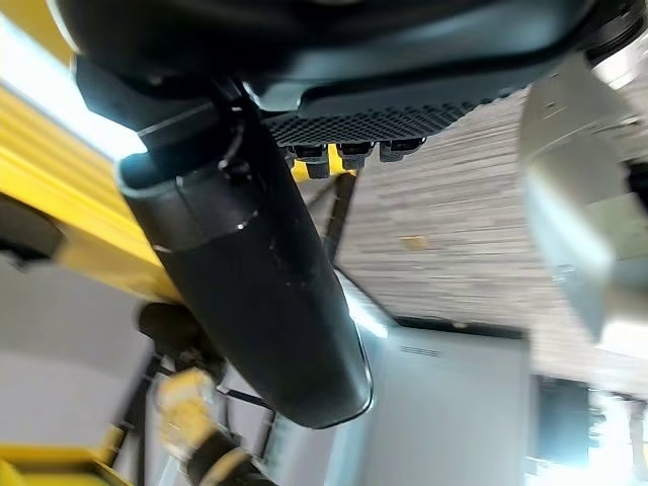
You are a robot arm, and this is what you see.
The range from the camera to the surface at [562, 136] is 26.0 centimetres.
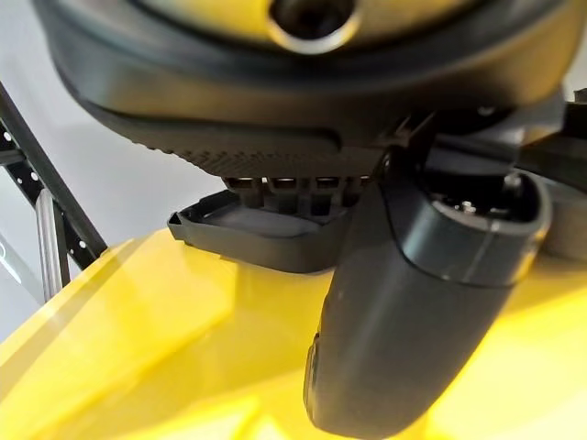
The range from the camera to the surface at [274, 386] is 11.5 centimetres.
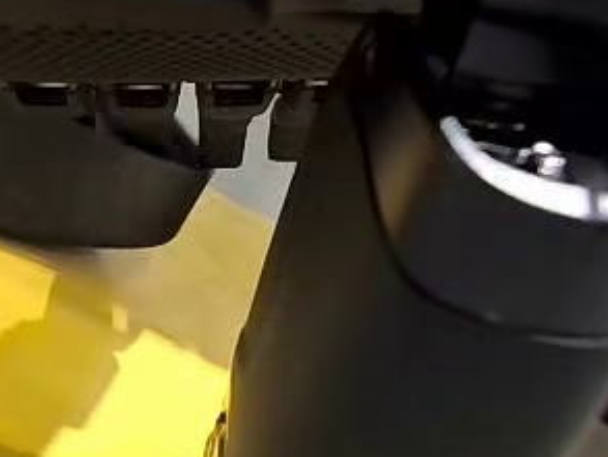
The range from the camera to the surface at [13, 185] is 15.2 centimetres.
